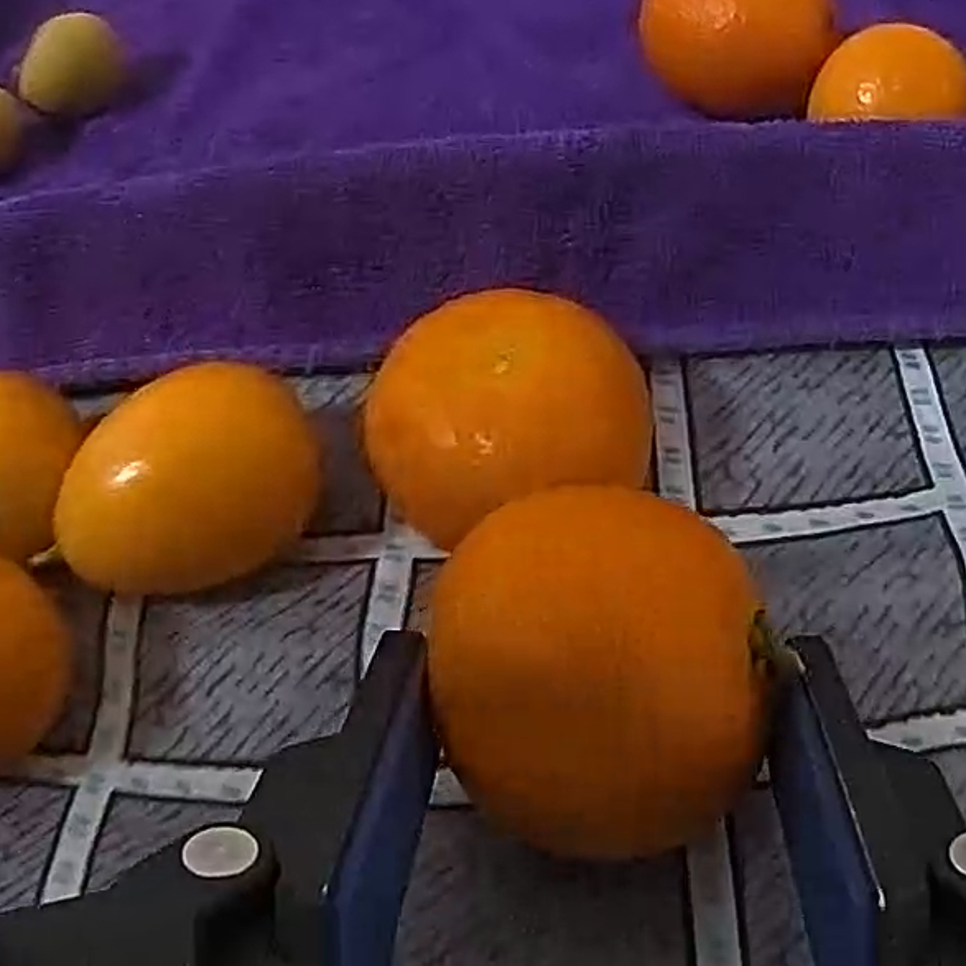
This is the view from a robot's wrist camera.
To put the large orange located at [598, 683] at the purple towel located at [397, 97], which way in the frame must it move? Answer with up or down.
up
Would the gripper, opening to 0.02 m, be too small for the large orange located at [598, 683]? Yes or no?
yes
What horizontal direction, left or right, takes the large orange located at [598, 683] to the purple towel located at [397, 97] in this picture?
left
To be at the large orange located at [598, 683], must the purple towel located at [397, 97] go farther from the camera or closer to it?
closer
